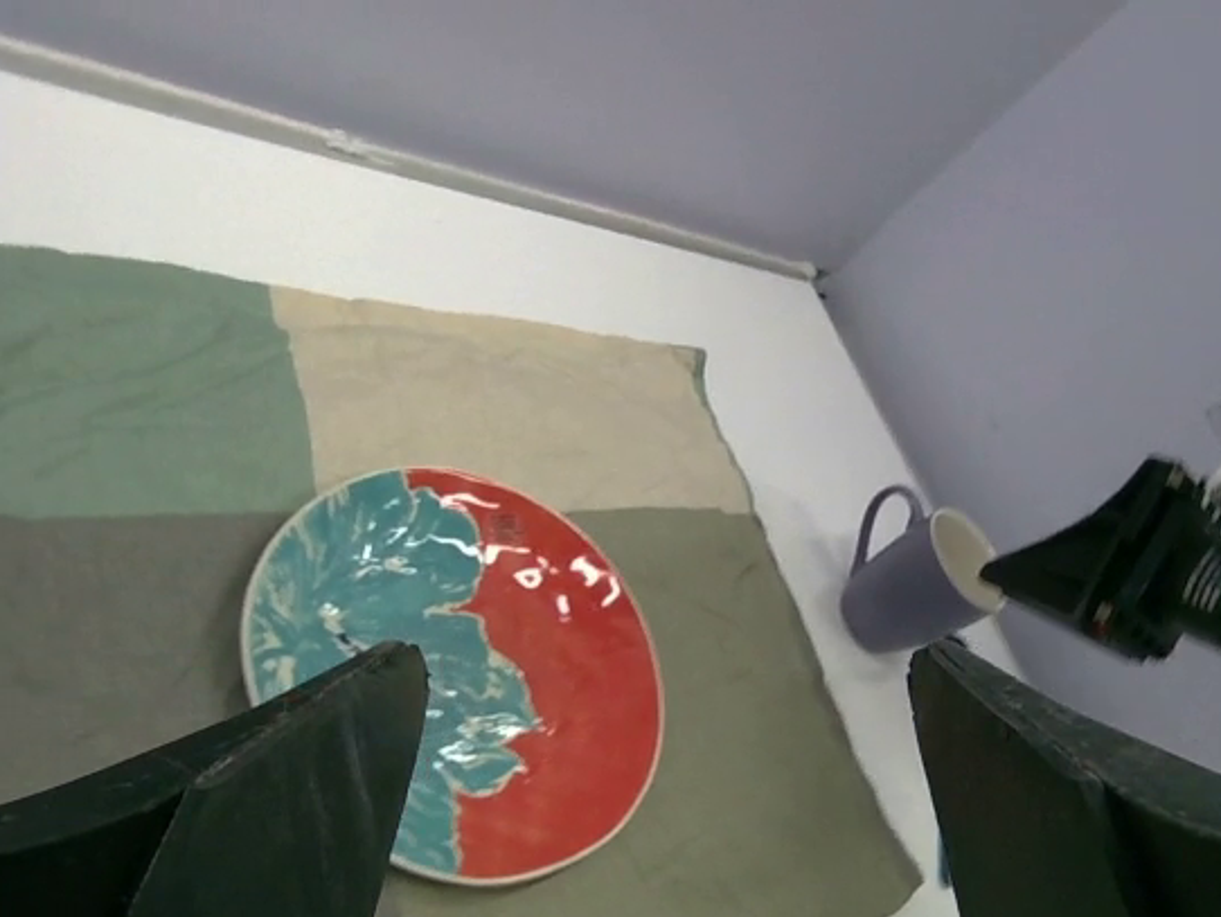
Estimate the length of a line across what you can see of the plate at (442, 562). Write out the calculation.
True size ≈ 21.2 cm
Edges: (317, 501), (611, 837)
Size in pixels = √((611 − 317)² + (837 − 501)²) = 446 px
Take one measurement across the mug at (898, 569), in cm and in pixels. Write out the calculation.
True size ≈ 11.6 cm
Edges: (841, 597), (981, 530)
Size in pixels = √((981 − 841)² + (597 − 530)²) = 155 px
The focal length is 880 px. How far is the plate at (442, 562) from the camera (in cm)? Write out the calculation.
Depth = focal length × true size ÷ size in pixels = 880 × 21.2 ÷ 446 = 41.8 cm
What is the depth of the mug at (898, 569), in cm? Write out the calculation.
Depth = focal length × true size ÷ size in pixels = 880 × 11.6 ÷ 155 = 65.9 cm
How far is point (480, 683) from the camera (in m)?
0.437
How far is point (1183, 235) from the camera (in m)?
0.731
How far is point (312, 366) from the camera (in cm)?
46.6
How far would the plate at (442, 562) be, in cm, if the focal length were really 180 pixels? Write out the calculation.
Depth = focal length × true size ÷ size in pixels = 180 × 21.2 ÷ 446 = 8.6 cm
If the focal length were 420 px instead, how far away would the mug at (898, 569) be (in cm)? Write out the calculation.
Depth = focal length × true size ÷ size in pixels = 420 × 11.6 ÷ 155 = 31.4 cm
